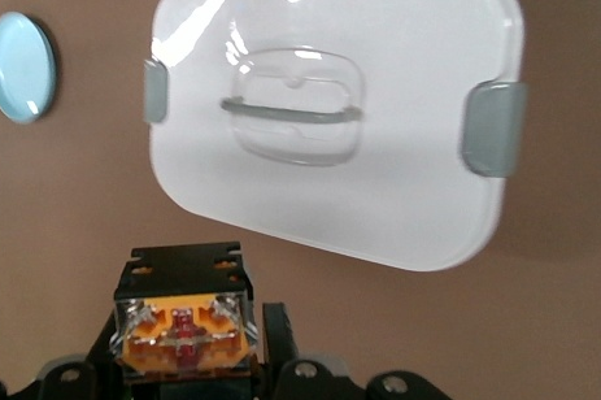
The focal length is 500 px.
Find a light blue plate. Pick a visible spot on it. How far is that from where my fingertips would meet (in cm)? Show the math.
Where the fingertips would meet: pixel (199, 328), depth ~ 16.4 cm
Light blue plate: pixel (20, 65), depth ~ 89.1 cm
Forward = object depth - fingertip depth = 89.1 - 16.4 = 72.7 cm
Right of the fingertips ~ -36.7 cm
Down from the fingertips ~ -20.1 cm
Total distance = sqrt(forward**2 + right**2 + down**2) = sqrt(72.7**2 + (-36.7)**2 + (-20.1)**2) = 83.9 cm
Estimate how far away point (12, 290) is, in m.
1.008
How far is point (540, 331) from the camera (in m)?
0.483
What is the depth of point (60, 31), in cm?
82.2
